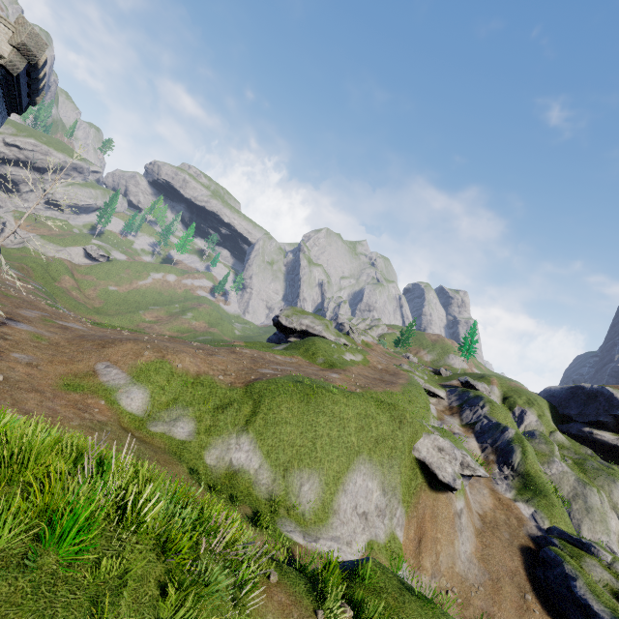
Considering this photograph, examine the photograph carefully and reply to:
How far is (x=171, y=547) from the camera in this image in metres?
5.51

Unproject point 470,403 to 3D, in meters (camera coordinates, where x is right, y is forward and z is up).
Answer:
(20.50, 39.41, -12.01)

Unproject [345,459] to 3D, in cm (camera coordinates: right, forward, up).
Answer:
(210, 1795, -872)

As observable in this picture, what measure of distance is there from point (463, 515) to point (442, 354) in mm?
61318

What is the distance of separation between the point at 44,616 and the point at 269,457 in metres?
13.6

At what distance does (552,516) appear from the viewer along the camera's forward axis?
22422 millimetres

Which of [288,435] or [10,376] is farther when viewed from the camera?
[288,435]

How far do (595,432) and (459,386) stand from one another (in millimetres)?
17166

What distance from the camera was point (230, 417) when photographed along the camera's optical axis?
17859mm

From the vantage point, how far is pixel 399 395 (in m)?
27.8

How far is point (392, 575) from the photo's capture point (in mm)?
9234

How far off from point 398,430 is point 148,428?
14.6 meters

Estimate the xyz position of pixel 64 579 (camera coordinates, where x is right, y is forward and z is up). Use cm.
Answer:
(-334, 422, -368)

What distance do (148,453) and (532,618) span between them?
20993 millimetres

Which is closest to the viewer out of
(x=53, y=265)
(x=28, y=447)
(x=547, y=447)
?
(x=28, y=447)

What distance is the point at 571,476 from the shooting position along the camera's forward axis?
113 feet

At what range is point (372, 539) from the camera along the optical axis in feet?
53.3

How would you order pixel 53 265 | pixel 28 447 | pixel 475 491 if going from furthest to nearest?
pixel 53 265, pixel 475 491, pixel 28 447

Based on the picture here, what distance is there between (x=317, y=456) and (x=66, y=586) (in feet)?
47.9

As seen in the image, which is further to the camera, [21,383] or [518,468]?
[518,468]

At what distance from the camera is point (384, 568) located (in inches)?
371

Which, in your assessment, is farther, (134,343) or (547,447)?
(547,447)

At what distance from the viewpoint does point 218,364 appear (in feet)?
74.9
